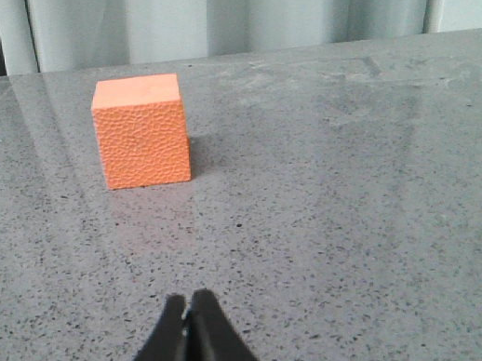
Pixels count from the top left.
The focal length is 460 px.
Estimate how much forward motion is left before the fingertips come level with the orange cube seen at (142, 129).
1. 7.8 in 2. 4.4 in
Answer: 1.
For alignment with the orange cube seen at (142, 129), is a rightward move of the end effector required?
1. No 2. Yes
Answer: 1.
